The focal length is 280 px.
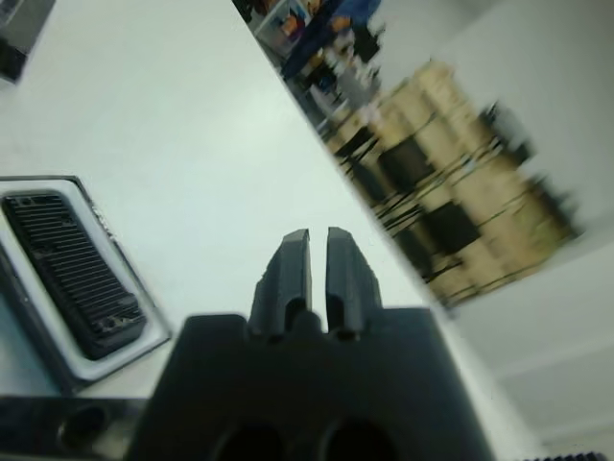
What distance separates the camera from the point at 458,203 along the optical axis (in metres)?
2.432

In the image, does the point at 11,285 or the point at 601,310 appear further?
the point at 601,310

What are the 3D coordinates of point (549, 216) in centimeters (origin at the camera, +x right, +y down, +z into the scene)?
(207.2, -26.8, 251.7)

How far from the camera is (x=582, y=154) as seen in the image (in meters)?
2.481

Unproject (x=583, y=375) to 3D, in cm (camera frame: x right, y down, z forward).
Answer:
(210.8, 101.3, 218.4)

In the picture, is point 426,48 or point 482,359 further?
point 426,48

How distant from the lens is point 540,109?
262.9cm

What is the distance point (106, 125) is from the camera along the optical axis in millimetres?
221

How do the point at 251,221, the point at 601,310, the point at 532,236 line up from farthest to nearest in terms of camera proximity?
the point at 532,236, the point at 601,310, the point at 251,221

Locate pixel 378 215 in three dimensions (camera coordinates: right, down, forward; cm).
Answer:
(60.6, -30.5, 279.1)

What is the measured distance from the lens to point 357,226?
0.544 meters

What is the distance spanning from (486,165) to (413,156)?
73.7 cm

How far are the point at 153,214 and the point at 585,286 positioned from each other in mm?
2988

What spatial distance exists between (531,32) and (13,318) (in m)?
3.936

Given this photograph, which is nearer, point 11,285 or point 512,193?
point 11,285

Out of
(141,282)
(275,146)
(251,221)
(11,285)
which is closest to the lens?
(11,285)

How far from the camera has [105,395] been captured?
5.41 inches

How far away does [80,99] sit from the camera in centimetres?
21.3

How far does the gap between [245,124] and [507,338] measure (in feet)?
9.476

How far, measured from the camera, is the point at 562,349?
2265mm

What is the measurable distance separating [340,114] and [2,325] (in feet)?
9.953

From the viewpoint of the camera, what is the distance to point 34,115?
179mm

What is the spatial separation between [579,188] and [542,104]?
33.77 inches
